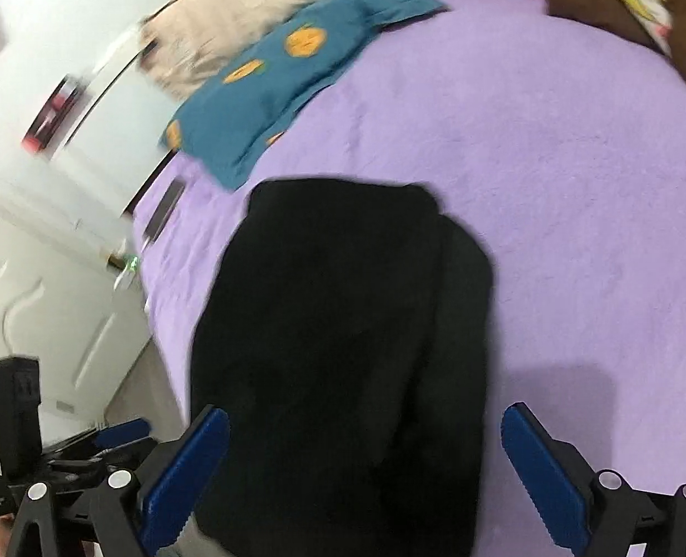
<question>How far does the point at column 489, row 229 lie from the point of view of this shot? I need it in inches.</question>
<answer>12.7 inches.</answer>
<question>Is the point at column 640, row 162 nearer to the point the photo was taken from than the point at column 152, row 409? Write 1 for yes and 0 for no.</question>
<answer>1</answer>
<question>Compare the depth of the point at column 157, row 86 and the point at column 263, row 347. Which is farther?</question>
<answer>The point at column 157, row 86.</answer>
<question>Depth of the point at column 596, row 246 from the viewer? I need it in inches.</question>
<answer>10.0 inches.</answer>
